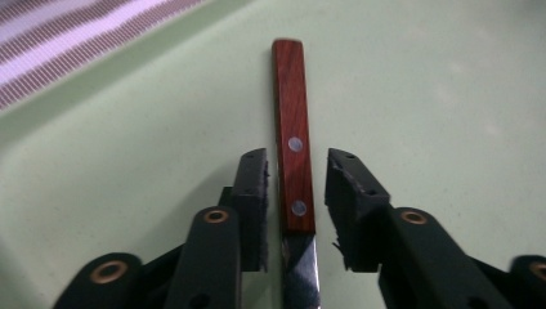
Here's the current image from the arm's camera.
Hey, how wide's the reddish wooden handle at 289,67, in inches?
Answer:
0.5 inches.
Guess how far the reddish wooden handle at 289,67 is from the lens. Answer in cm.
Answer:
12.7 centimeters.
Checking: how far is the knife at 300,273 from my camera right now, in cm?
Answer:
8.7 centimeters.
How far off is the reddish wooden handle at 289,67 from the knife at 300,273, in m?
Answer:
0.087 meters.
